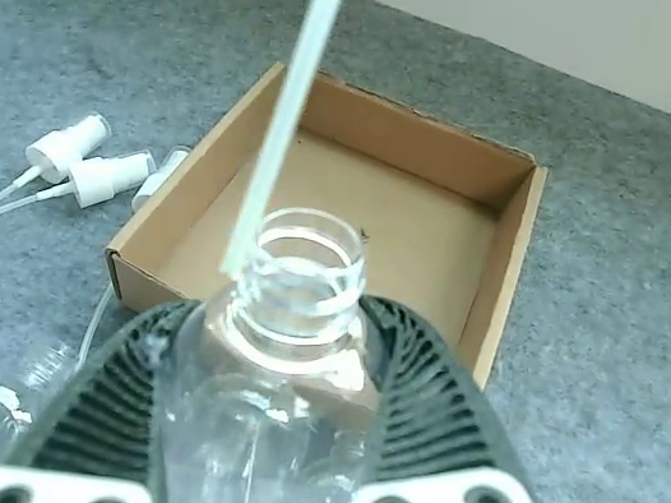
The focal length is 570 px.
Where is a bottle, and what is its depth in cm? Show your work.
Location: (274, 361)
Edges: (170, 356), (383, 356)
Size in pixels = 383 - 170 = 213 px
Real size ~ 3.8 cm
Distance = focal length * real size / size in pixels = 570 * 3.8 / 213 = 10.2 cm
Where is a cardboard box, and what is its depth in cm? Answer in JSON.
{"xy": [442, 199], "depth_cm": 31.9}
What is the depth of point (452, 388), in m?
0.09
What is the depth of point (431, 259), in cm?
29.3
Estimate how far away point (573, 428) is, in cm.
24.6
